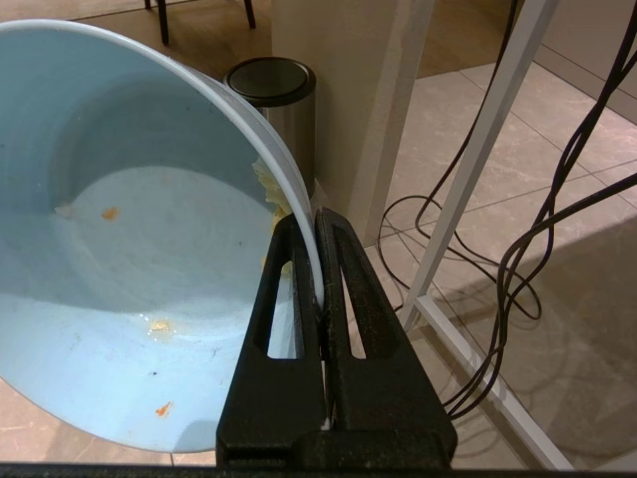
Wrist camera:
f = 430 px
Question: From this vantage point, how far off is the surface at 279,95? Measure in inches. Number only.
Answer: 33.4

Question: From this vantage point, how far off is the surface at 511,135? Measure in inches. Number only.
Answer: 52.6

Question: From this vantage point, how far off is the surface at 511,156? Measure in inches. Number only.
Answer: 50.0

